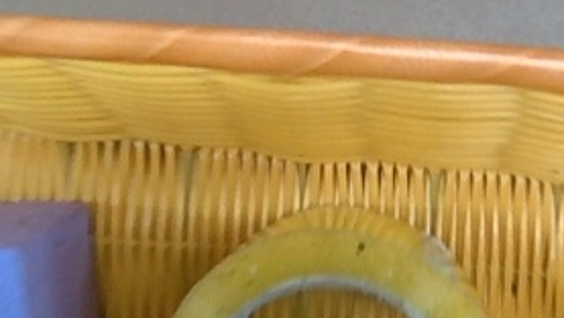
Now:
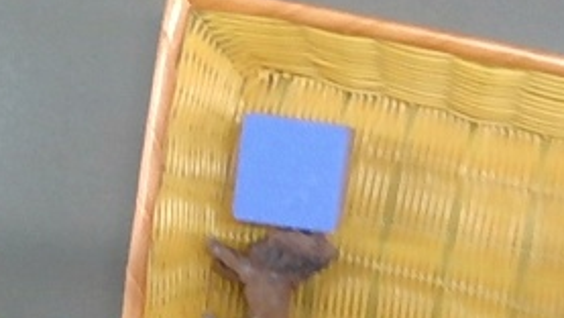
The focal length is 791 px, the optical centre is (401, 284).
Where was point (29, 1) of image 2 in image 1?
out of view
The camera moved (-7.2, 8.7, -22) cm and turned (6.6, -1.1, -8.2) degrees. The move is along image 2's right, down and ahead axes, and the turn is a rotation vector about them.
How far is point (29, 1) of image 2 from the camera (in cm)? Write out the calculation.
Match in image 1: out of view, so can't triangulate
Depth ≈ 51.7 cm
